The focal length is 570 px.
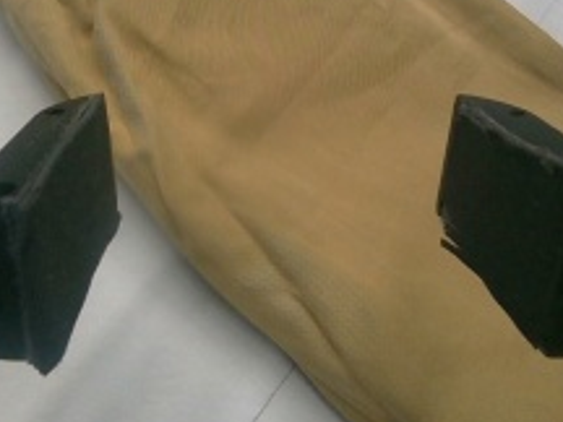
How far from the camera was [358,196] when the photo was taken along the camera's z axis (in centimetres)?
17.2

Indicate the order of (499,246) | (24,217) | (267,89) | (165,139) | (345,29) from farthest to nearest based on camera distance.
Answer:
(345,29), (267,89), (165,139), (499,246), (24,217)

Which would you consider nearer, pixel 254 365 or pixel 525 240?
pixel 525 240

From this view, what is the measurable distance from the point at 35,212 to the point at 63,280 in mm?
15

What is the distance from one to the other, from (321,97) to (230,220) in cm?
5.8

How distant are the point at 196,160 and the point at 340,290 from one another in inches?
2.06

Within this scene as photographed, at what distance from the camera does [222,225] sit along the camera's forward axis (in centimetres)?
14.6

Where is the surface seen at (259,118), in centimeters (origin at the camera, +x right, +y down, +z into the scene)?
(-0.7, -2.8, 17.1)

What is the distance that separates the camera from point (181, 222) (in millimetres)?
145

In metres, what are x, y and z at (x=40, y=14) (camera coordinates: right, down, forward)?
(-0.070, -0.057, 0.156)

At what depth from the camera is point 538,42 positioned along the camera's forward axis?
0.721ft

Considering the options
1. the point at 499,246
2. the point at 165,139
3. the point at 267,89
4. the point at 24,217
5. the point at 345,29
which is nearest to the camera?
the point at 24,217

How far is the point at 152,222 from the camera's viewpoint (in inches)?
6.45

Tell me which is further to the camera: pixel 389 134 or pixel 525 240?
pixel 389 134

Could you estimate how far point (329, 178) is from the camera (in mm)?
172

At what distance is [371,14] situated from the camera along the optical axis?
20.1 cm

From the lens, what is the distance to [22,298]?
0.244 ft

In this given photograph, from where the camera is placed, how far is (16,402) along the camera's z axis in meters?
0.13

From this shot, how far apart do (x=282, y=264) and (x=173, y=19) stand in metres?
0.08

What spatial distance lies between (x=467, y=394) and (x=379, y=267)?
0.04 metres

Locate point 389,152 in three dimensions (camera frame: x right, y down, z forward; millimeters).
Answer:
(34, -19, 183)

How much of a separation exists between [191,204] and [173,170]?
10 millimetres

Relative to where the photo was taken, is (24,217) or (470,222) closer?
(24,217)
